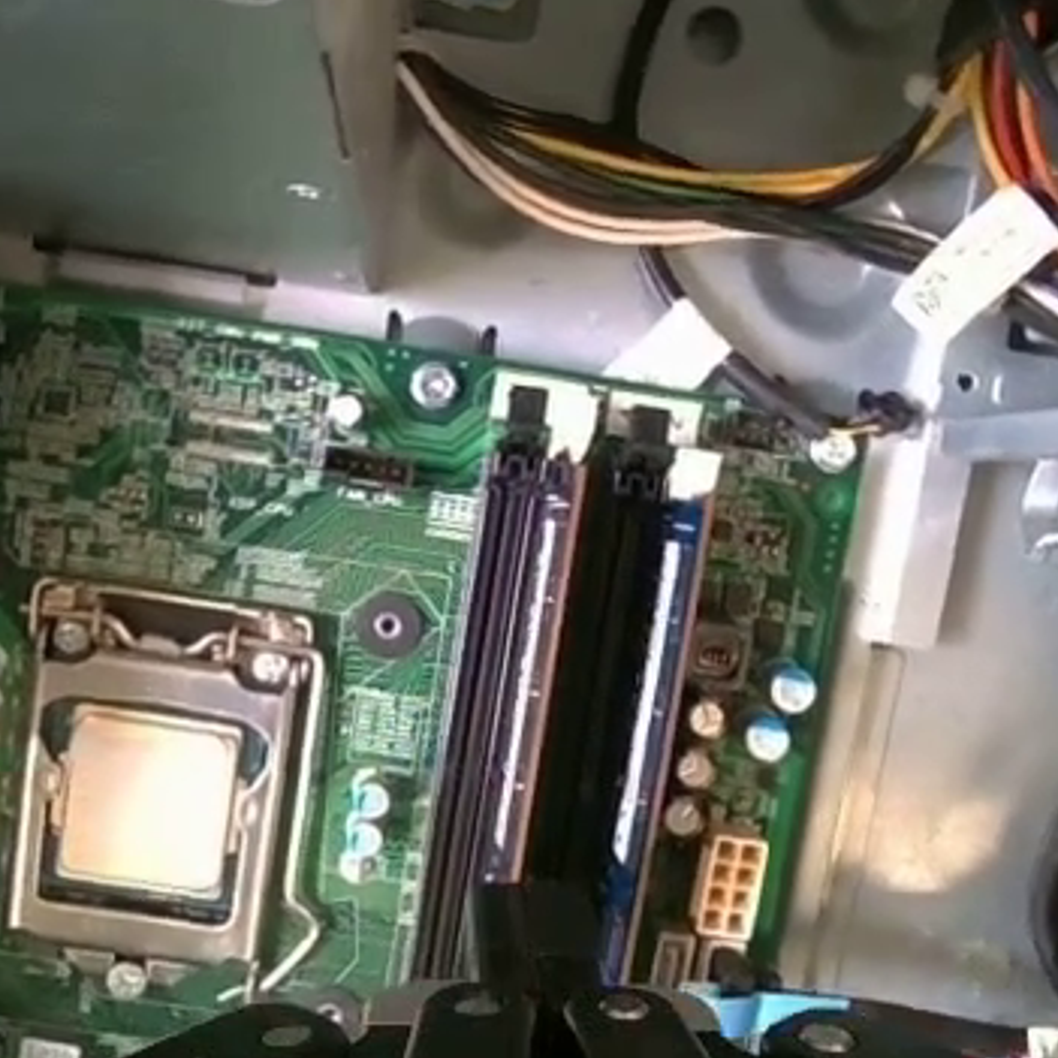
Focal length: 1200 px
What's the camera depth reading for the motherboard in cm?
approx. 21.1 centimetres
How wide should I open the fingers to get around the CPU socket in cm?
approx. 5.0 centimetres
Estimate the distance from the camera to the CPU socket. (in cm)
approx. 21.2 centimetres
